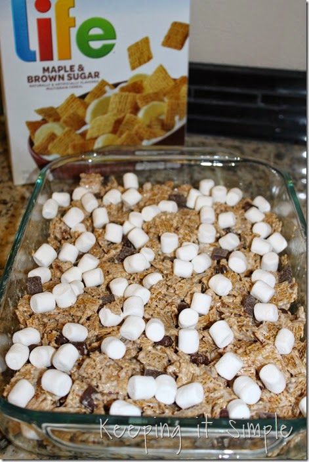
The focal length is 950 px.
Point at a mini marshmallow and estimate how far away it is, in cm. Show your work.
Position in the image: (56, 382)
Edges: (42, 375), (69, 390)
Apparent span = √((69 − 42)² + (390 − 375)²) = 31 px
True span ≈ 1.4 cm
Distance = focal length × true span ÷ apparent span = 950 × 1.4 ÷ 31 = 42.9 cm
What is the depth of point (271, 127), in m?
0.622
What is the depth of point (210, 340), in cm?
45.8
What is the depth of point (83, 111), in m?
0.558
